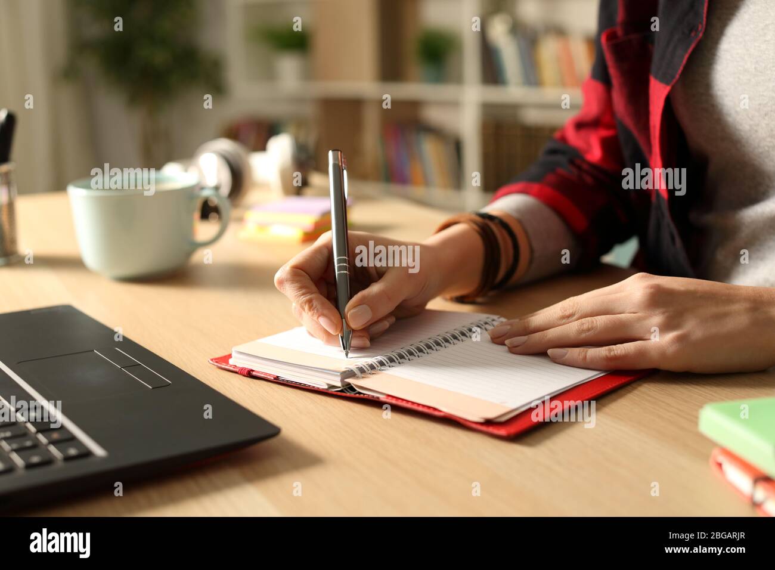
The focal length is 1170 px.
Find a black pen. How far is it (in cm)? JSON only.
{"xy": [340, 239], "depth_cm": 74.6}
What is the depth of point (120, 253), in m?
0.934
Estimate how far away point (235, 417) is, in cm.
63.7
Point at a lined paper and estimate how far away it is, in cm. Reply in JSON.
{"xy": [436, 366], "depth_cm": 71.2}
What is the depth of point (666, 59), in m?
0.864
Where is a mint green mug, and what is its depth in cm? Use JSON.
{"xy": [140, 222], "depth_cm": 93.3}
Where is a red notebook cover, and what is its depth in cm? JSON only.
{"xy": [491, 428], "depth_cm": 63.2}
